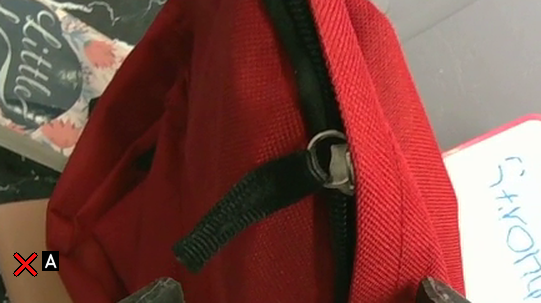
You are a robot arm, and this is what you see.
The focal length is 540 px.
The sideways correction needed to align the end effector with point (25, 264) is 20 cm to the left.
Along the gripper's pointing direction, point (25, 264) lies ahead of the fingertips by 14 cm.
